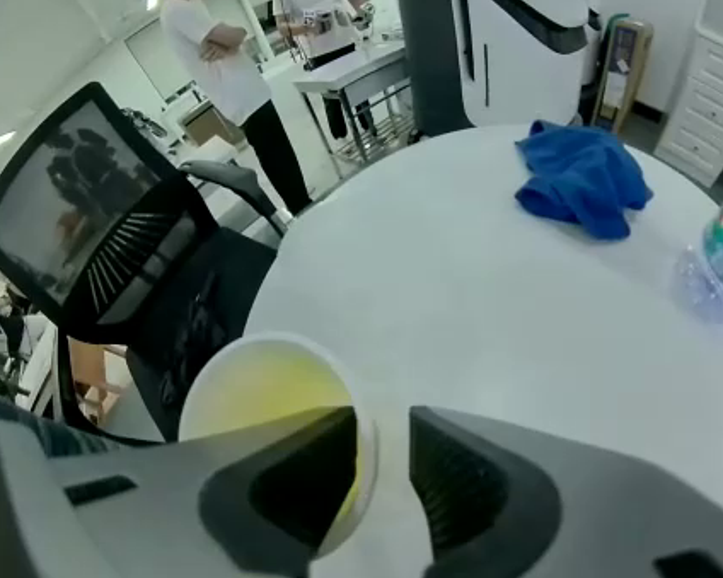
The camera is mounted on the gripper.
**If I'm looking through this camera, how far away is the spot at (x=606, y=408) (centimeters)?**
9.9 cm

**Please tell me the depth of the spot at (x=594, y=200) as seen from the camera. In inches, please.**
5.3 in

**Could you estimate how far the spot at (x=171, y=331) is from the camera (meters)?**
0.536 m

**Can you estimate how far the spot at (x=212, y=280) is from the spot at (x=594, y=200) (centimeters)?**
67.2 cm

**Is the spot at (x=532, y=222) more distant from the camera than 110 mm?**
yes

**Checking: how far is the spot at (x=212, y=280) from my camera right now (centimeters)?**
56.4 cm

